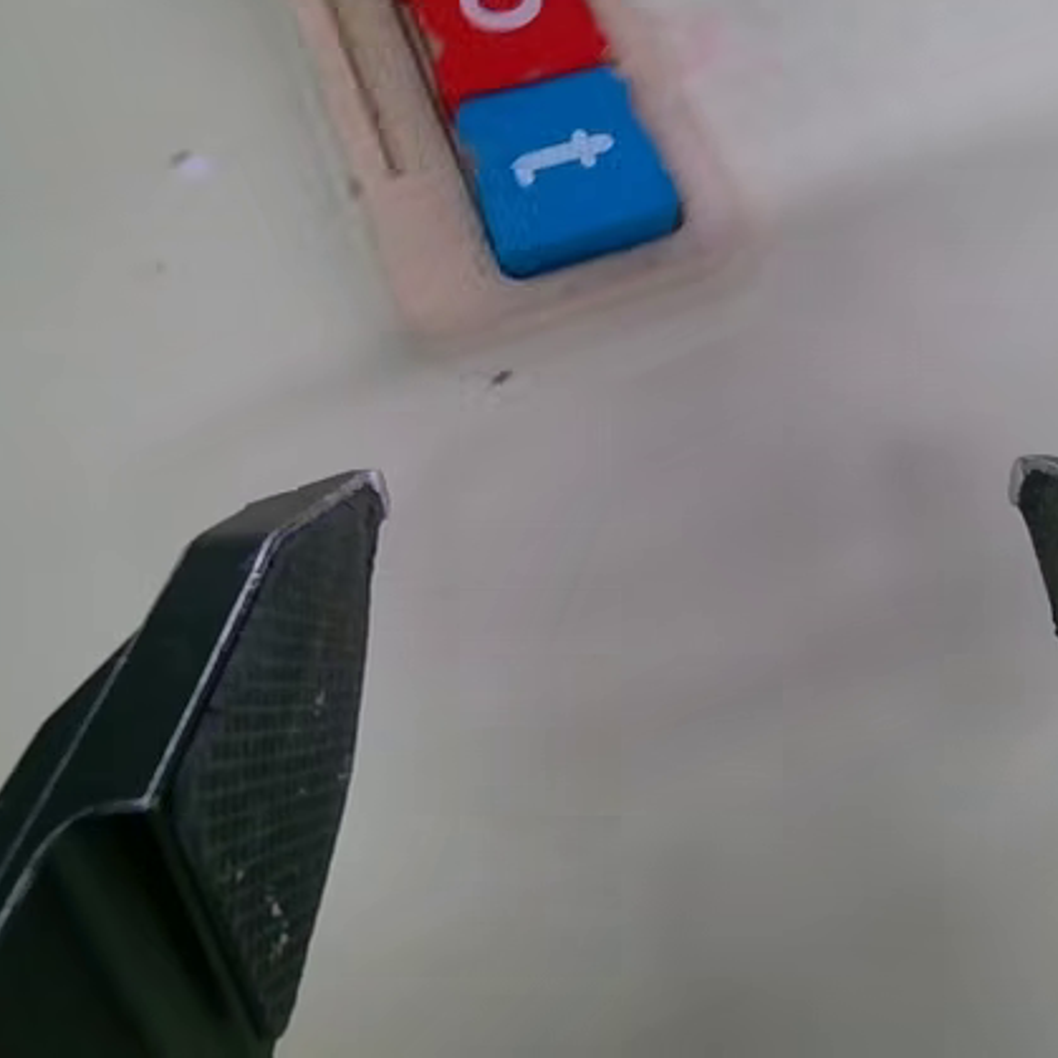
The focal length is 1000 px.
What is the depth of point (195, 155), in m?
0.176
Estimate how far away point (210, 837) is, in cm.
6.1
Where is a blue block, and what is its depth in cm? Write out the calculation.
Position in the image: (566, 172)
Edge pixels: (478, 197), (651, 141)
Span in pixels = √((651 - 478)² + (197 - 141)²) = 182 px
Actual span ≈ 3.2 cm
Distance from the camera = focal length × actual span / span in pixels = 1000 × 3.2 / 182 = 17.6 cm
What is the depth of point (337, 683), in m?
0.085
